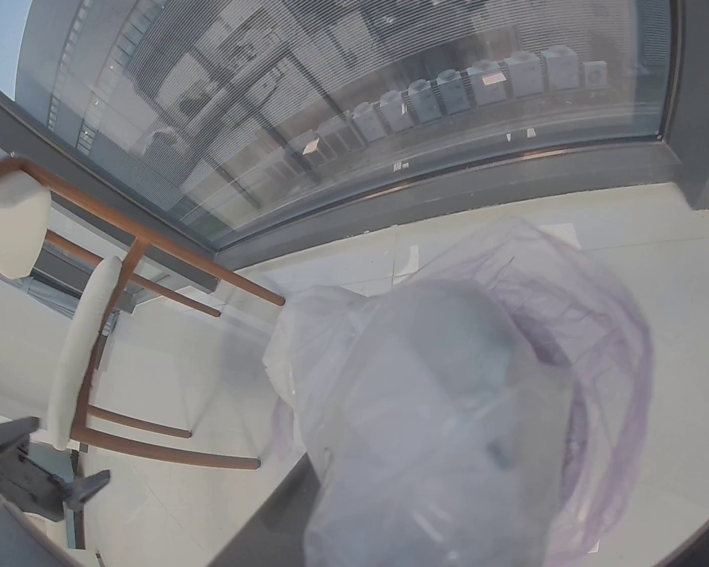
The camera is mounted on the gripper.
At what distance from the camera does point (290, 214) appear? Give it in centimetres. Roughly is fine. The depth is 74 centimetres.
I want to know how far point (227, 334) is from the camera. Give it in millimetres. Somewhere near 770 millimetres.
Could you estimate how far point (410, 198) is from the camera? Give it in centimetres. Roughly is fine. 56 centimetres or so.
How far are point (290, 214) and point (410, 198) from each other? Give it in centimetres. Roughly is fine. Just about 36 centimetres.
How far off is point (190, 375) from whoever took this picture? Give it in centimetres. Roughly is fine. Close to 80 centimetres.
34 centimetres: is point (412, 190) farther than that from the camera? Yes
